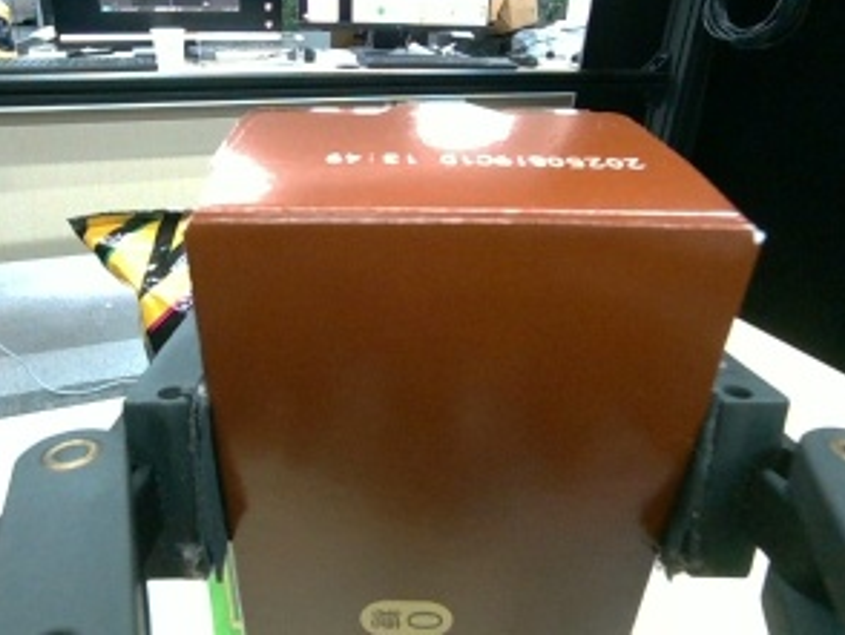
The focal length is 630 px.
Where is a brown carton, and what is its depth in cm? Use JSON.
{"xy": [455, 377], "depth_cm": 6.9}
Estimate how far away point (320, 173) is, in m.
0.068
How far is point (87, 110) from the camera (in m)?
1.381
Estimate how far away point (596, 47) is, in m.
1.285
